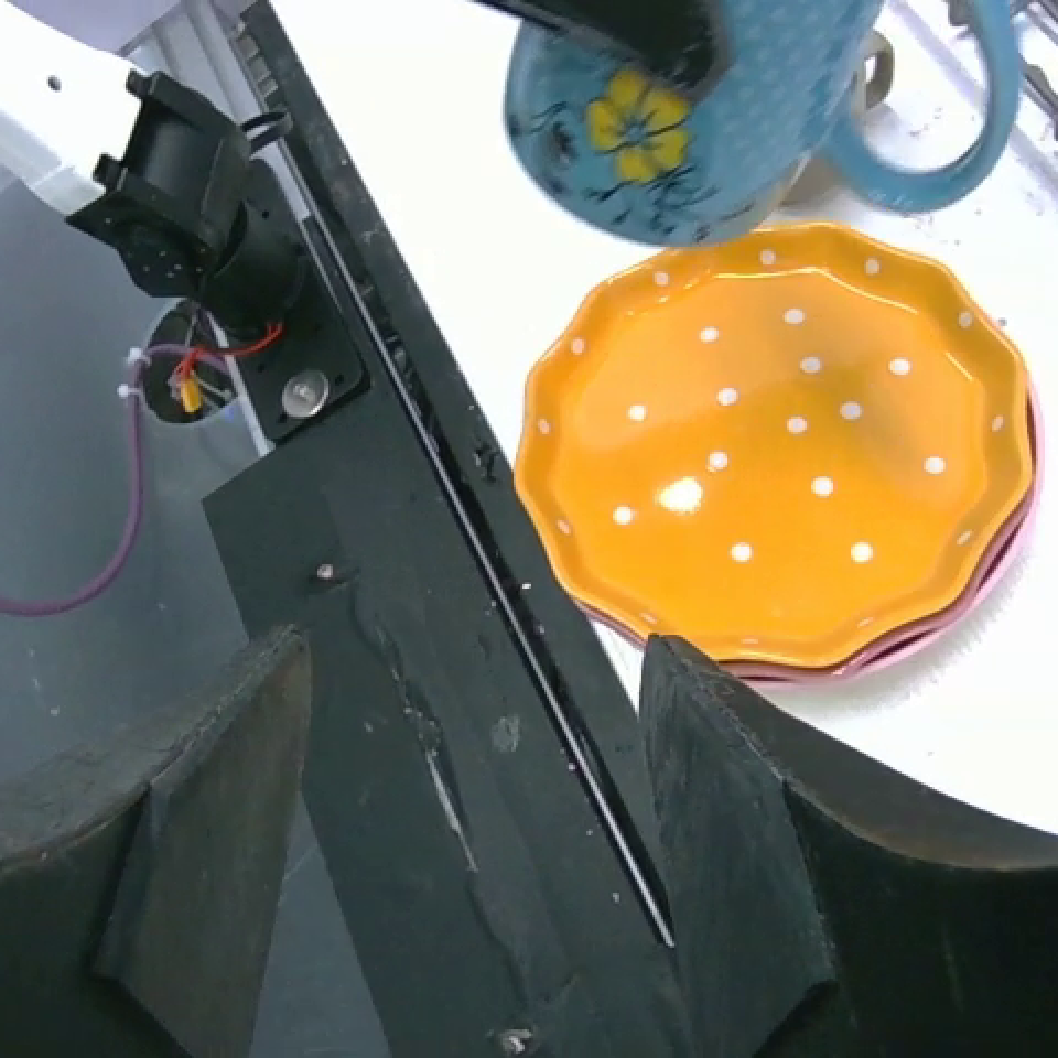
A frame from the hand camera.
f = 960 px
Would the scalloped orange-yellow plate make it through a 80 mm-wide passage?
Answer:
nope
